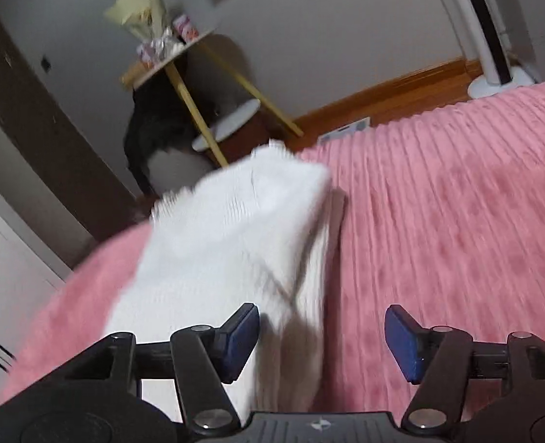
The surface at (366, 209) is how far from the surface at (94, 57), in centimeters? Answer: 214.6 cm.
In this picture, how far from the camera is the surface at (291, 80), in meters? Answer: 1.643 m.
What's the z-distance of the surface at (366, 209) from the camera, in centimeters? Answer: 24.2 cm.
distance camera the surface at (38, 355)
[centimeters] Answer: 43.0 cm.
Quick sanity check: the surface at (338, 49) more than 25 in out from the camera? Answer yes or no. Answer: Yes.
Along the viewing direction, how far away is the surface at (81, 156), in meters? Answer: 2.361 m.
